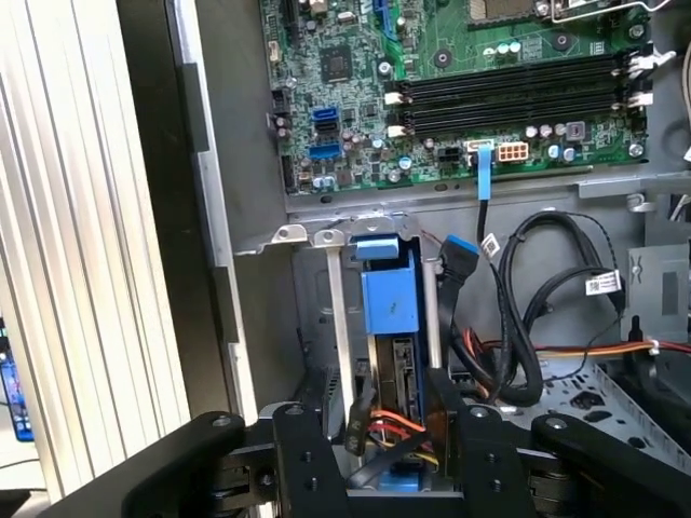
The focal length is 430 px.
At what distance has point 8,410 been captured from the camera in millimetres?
553

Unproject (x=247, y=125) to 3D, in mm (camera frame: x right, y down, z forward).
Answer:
(-55, -77, 237)

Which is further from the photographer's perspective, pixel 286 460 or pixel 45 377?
pixel 45 377

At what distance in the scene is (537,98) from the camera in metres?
0.276

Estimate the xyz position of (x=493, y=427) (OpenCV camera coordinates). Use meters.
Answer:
(0.037, 0.041, 0.105)

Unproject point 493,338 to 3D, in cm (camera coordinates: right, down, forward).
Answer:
(11.3, 5.7, 32.7)

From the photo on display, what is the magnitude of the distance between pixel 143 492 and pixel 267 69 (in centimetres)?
28.6

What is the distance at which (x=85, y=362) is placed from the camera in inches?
15.67

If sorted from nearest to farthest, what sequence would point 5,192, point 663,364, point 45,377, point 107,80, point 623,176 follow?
1. point 663,364
2. point 623,176
3. point 107,80
4. point 5,192
5. point 45,377

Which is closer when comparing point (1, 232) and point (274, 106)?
point (274, 106)

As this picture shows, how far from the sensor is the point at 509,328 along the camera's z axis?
27.2cm

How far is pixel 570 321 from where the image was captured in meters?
0.317

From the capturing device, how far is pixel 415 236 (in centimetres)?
18.2

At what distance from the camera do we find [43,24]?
0.343m

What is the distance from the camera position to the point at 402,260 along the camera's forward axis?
17.7 centimetres

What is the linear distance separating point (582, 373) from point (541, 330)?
0.141ft

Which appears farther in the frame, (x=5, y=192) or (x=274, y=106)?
(x=5, y=192)

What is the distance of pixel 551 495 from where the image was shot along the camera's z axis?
99 mm

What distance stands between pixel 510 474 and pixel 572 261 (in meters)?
0.269

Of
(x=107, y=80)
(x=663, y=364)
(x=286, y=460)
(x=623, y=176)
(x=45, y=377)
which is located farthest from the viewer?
(x=45, y=377)

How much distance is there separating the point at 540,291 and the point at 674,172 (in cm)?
12.1

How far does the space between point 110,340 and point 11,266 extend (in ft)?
0.389

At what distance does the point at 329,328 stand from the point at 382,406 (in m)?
0.160
